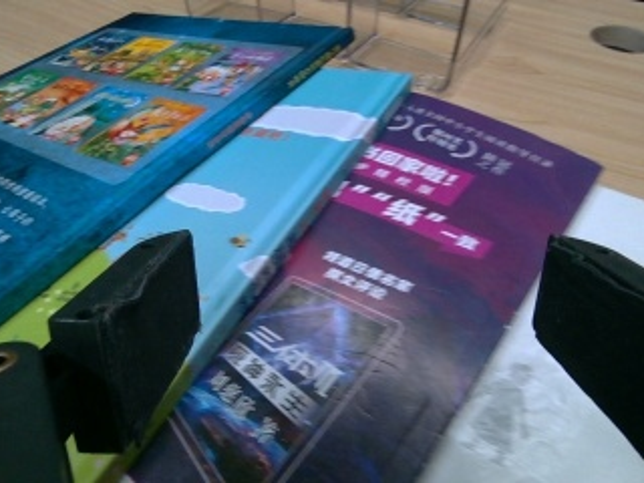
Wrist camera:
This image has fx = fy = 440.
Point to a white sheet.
x=542, y=405

